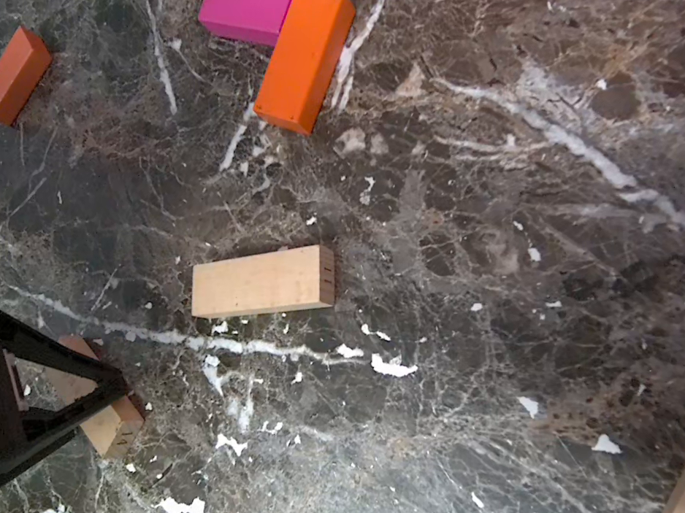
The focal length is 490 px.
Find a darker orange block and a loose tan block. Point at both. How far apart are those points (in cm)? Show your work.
Darker orange block: at (14, 76), depth: about 35.1 cm
Loose tan block: at (263, 282), depth: about 23.2 cm
Gap in the image plane: about 24.6 cm
Depth gap = 35.1 - 23.2 = 11.9 cm
Distance = sqrt(gap in the image plane^2 + depth gap^2) = sqrt(24.6^2 + 11.9^2) = 27.3 cm
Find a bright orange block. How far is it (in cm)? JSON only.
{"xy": [305, 56], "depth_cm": 23.5}
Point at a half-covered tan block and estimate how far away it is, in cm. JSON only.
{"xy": [114, 434], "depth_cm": 26.5}
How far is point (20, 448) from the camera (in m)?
0.199
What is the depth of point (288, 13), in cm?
24.2
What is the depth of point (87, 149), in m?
0.327
